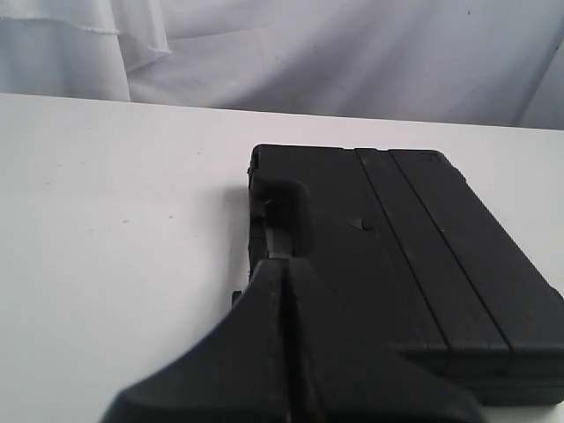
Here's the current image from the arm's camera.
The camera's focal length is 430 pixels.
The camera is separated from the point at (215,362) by 67 mm.
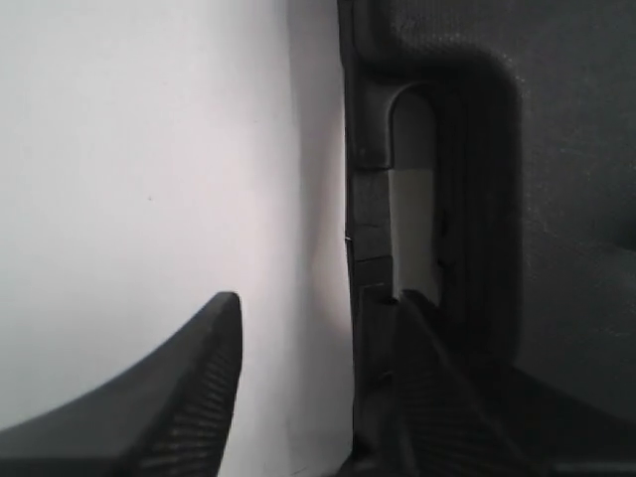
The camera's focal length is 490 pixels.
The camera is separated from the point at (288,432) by 214 mm.
